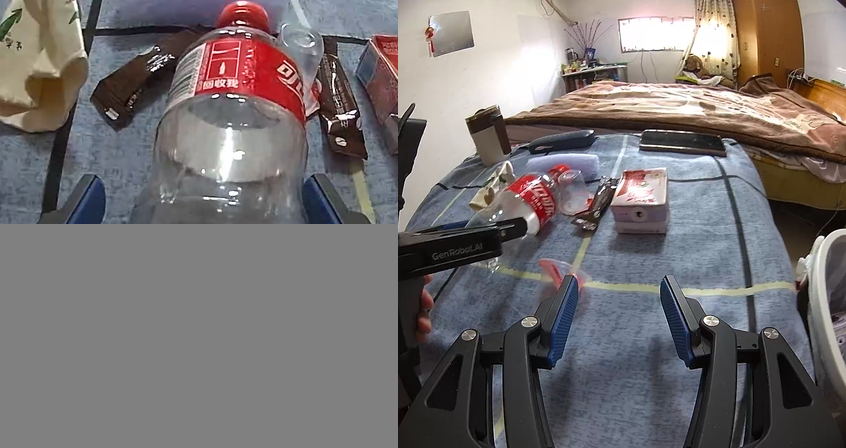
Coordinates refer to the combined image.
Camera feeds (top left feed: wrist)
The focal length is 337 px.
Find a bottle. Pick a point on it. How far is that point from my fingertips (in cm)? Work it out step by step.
Where the fingertips would meet: pixel (201, 180), depth ~ 13.1 cm
Bottle: pixel (223, 151), depth ~ 10.0 cm
Ahead = object depth - fingertip depth = 10.0 - 13.1 = -3.1 cm
Right of the fingertips ~ 0.7 cm
Down from the fingertips ~ -1.7 cm
Straight-line distance = sqrt(ahead**2 + right**2 + down**2) = sqrt((-3.1)**2 + 0.7**2 + (-1.7)**2) = 3.6 cm
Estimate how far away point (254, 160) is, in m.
0.099
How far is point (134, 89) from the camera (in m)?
0.169
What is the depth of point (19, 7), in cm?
17.3
